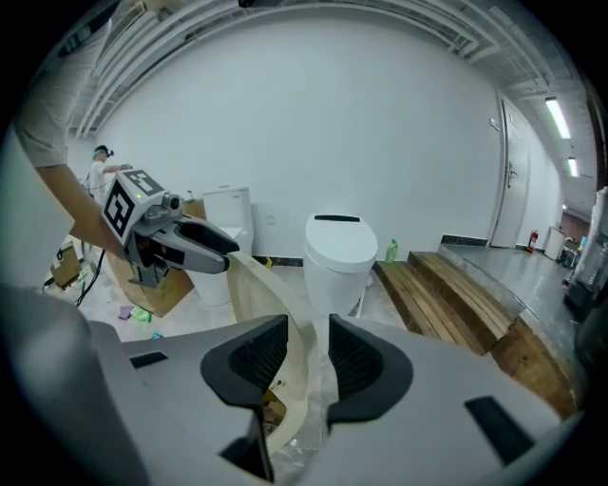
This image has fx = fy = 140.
[INFO] the surface at <421, 168> depth estimate (cm): 95
[INFO] the surface at <406, 169> → the surface at <348, 200> length (cm): 57
[INFO] distance from the surface at <283, 158> to the surface at <251, 223> (cm): 58
[INFO] distant one of the surface at <406, 169>, the surface at <199, 244>: surface at <406, 169>
[INFO] the surface at <428, 209> z distance from camera (cm): 107
